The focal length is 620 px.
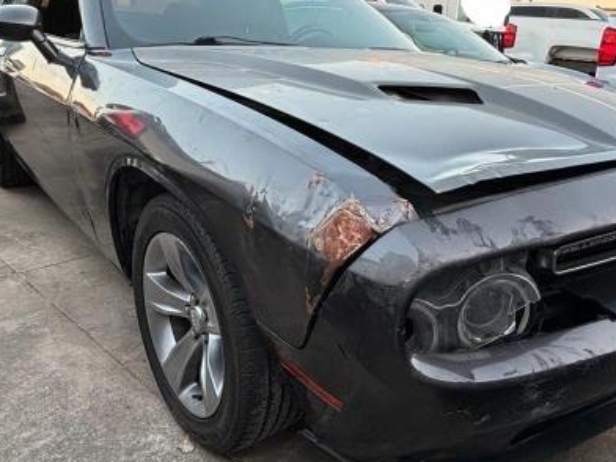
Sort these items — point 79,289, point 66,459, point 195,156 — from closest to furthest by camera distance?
point 195,156
point 66,459
point 79,289

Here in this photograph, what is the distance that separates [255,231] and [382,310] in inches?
14.9

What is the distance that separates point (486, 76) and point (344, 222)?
3.77 feet

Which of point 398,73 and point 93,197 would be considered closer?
point 398,73

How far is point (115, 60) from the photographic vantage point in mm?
2228

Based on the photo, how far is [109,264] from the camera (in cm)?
327

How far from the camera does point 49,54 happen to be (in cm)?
266

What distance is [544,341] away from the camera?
1.25m

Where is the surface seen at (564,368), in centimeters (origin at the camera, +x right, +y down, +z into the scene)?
(52, 28, 123)

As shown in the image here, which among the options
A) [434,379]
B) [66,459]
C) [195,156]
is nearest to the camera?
[434,379]

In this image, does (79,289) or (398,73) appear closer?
(398,73)

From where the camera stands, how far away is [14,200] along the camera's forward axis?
14.2ft

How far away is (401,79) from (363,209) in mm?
849

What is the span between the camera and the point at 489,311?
1.23m

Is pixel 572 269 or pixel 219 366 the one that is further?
pixel 219 366

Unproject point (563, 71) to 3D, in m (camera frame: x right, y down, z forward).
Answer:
(1.34, -0.84, 3.20)

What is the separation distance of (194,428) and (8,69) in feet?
7.63

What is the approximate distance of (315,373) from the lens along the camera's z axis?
4.34 feet

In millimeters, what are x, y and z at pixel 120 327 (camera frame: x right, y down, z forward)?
(-780, 404, 2677)

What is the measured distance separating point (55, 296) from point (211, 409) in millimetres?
1454

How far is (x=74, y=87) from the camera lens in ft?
7.84

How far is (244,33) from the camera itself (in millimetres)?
2588

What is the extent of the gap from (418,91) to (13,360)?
179 cm
